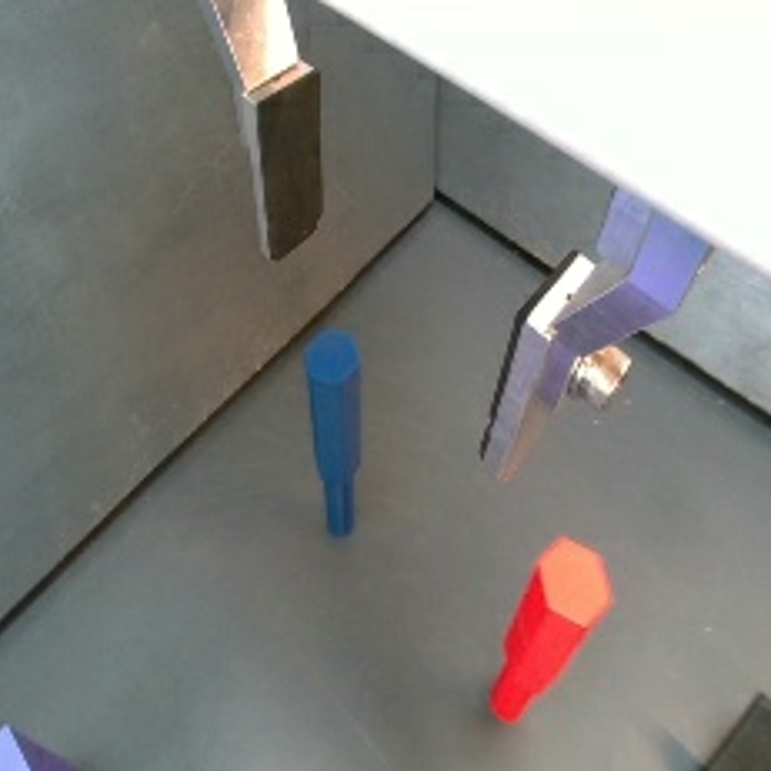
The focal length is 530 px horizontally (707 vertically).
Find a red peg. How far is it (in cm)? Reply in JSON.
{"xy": [565, 595], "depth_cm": 16.0}
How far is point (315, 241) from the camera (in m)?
0.347
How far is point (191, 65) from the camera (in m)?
0.301
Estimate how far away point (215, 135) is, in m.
0.309
